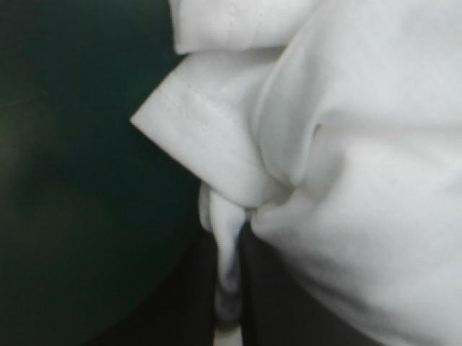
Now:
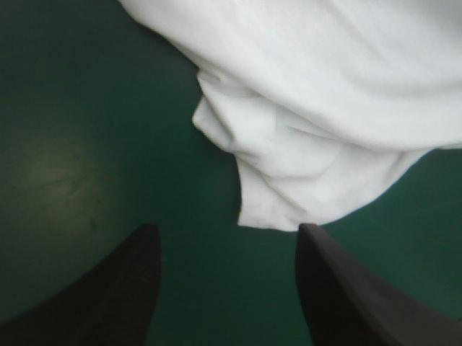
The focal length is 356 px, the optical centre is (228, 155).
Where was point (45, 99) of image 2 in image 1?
out of view
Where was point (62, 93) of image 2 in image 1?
out of view
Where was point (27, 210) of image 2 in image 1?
out of view
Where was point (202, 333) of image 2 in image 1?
out of view
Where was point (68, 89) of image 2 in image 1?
out of view
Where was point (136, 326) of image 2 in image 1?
on the gripper
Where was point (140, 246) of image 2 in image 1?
on the gripper
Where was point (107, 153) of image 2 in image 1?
out of view
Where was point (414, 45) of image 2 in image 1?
out of view
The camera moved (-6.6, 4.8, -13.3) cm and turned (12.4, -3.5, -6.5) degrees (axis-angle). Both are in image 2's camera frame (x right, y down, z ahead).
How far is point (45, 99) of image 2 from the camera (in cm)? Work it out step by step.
Match in image 1: out of view, so can't triangulate
Estimated depth ≈ 23.0 cm
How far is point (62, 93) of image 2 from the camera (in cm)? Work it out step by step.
Match in image 1: out of view, so can't triangulate
Estimated depth ≈ 23.0 cm
